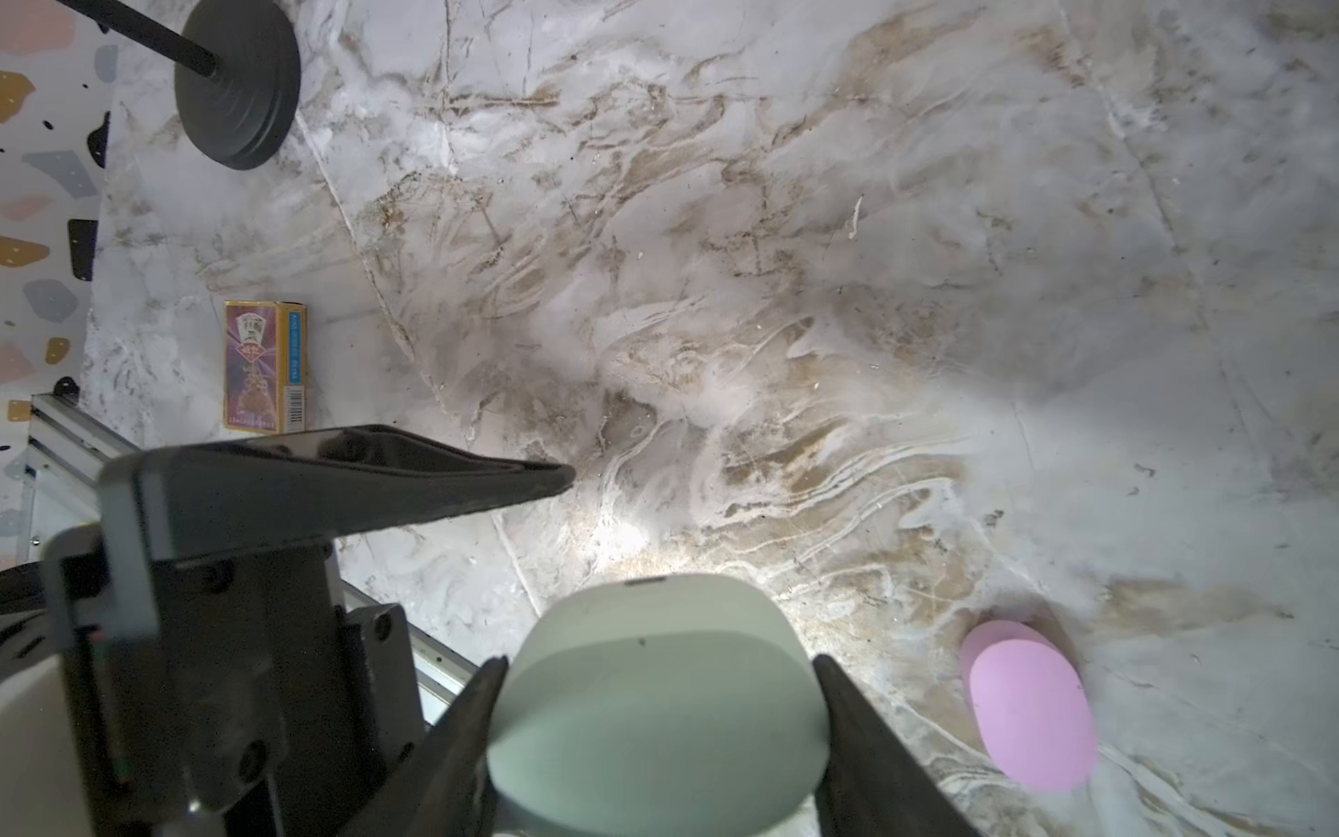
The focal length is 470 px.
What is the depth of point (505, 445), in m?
0.295
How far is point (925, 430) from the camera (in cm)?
22.1
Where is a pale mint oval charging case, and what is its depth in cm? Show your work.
Position in the image: (653, 724)
Edges: (496, 705), (826, 705)
Size in the image = 826 - 496 = 330 px
True size ≈ 5.5 cm
Distance from the camera = focal length × true size / size in the image = 470 × 5.5 / 330 = 7.8 cm
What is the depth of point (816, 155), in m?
0.230
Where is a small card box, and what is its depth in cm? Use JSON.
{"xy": [263, 367], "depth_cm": 33.4}
